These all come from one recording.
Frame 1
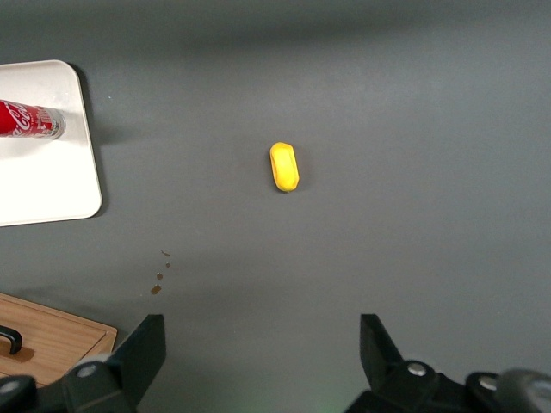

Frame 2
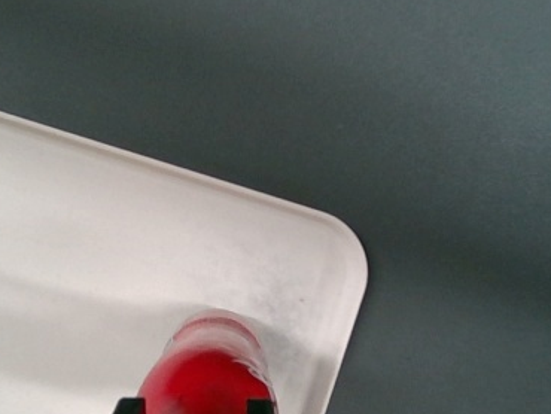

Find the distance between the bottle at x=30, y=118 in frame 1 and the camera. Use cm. 48.8 cm
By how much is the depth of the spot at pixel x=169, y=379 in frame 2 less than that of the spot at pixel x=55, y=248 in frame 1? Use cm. 43.4 cm
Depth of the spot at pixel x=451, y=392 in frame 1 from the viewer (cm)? 9.2 cm
